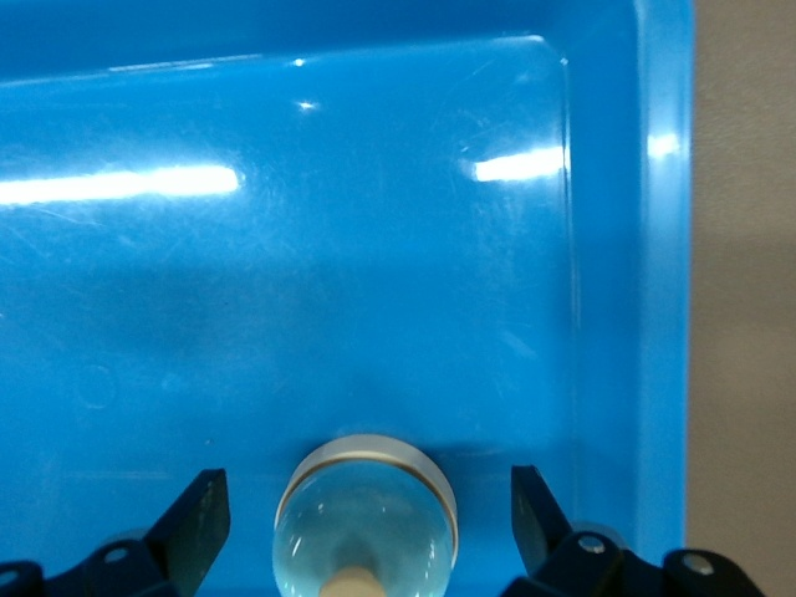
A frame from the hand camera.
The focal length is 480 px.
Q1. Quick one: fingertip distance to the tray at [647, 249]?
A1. About 11.2cm straight-line.

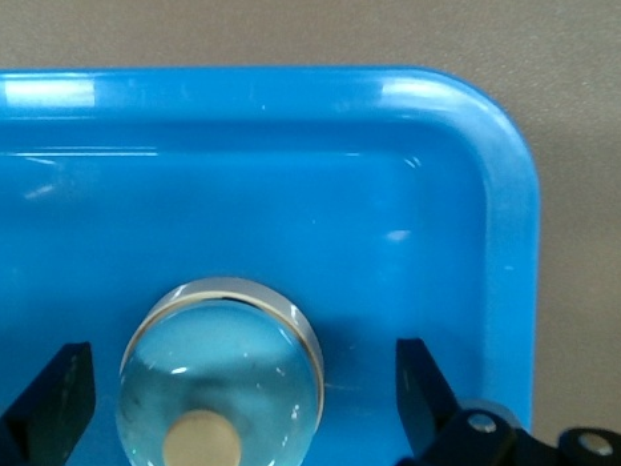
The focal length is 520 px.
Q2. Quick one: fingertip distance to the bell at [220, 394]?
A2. About 2.9cm straight-line.

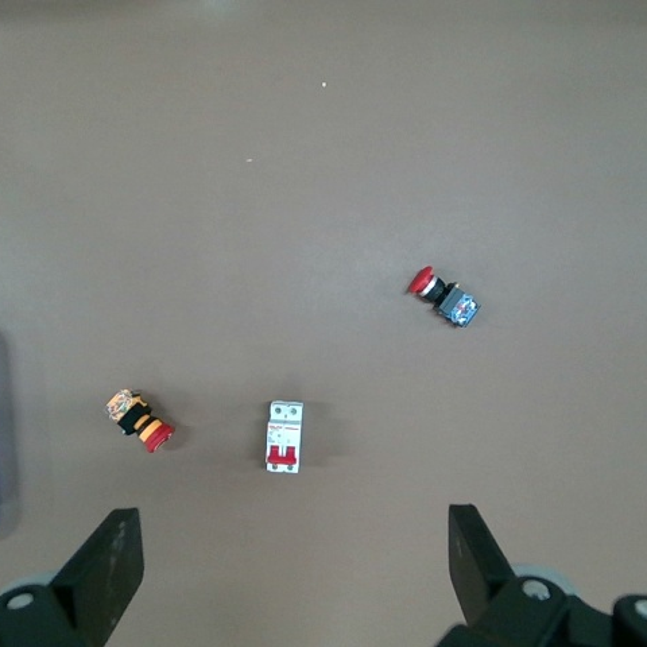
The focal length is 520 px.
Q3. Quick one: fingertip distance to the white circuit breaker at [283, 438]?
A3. About 41.0cm straight-line.

